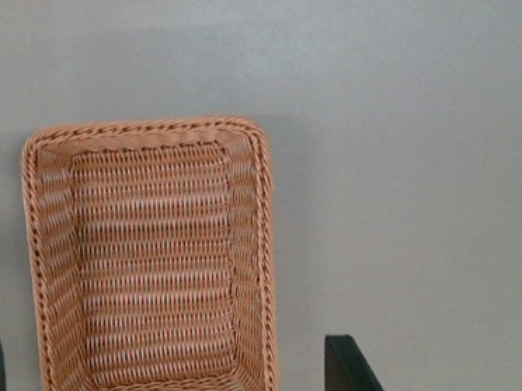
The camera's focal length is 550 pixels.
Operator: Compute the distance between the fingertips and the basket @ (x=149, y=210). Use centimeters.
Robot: 44.0 cm
